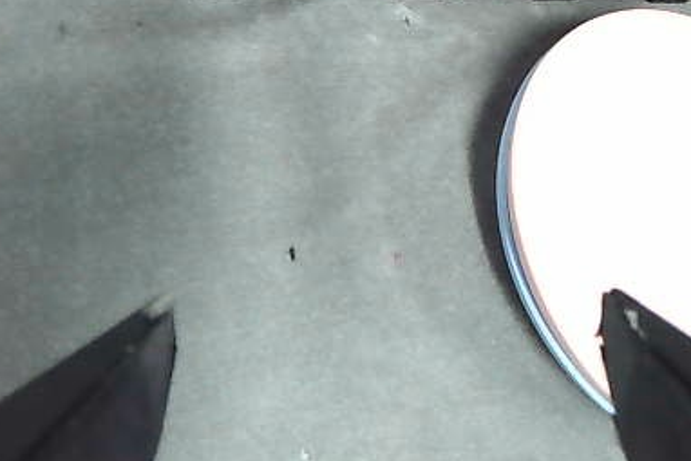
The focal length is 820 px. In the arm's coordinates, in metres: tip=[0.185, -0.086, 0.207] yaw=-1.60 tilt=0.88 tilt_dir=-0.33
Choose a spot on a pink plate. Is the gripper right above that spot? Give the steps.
Pink plate: at (675, 176)
Where the gripper would land: (210, 446)
Offset right in the image ≈ 0.209 m
Offset up in the image ≈ 0.126 m
Image right, in the arm's axes = (cos(yaw), sin(yaw)) = (cos(-1.60), sin(-1.60)) = (-0.029, -1.000)
Image up, in the arm's axes = (-sin(yaw), cos(yaw)) = (1.000, -0.029)
Move = offset right × image right + offset up × image up = 0.209 × (-0.029, -1.000) + 0.126 × (1.000, -0.029) = (0.120, -0.213) m
New position = tip + move = (0.185, -0.086) + (0.120, -0.213) = (0.305, -0.299) m
Distance to move = √(0.120² + (-0.213)²) = 0.244 m
Lined up (within 0.02 m)? 0.244 ≥ 0.02, so no
